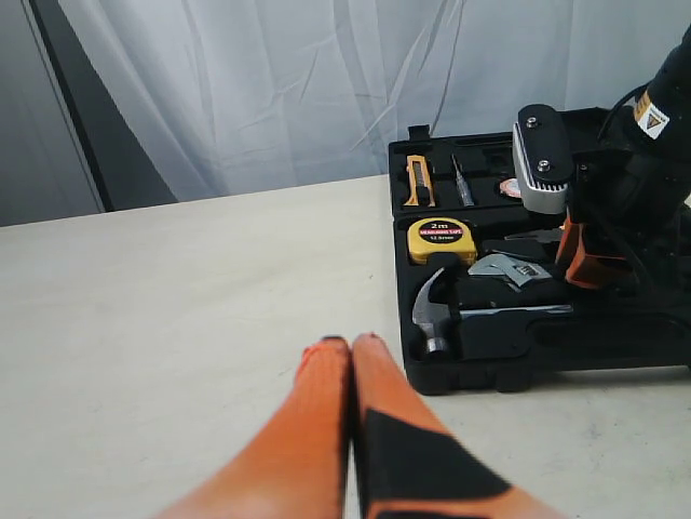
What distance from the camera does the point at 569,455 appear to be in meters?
0.328

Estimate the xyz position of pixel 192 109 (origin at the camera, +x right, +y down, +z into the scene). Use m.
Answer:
(-0.206, -0.172, 0.729)

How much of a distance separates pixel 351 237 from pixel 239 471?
0.515 m

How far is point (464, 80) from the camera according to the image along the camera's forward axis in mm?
713

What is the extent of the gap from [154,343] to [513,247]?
0.321 metres

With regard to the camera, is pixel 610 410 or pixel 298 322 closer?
pixel 610 410

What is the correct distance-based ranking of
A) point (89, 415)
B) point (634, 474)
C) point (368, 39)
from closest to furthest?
point (634, 474) < point (89, 415) < point (368, 39)

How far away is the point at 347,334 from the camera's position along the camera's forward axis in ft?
1.464

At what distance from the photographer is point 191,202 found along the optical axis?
0.706m

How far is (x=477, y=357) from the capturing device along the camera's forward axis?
361 mm

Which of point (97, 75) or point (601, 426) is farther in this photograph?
point (97, 75)

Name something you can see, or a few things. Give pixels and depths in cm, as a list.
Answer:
- yellow tape measure [441,238]: 46.5 cm
- steel-headed hammer [432,309]: 39.2 cm
- case [486,369]: 36.0 cm

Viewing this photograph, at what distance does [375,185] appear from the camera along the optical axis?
2.275ft

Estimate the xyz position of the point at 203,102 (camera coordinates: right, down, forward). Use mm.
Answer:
(-190, -180, 723)

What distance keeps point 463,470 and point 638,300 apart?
37.7 centimetres

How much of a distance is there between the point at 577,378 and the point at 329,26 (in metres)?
0.504

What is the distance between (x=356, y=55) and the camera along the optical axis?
692 mm

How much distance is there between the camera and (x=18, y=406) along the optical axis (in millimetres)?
411
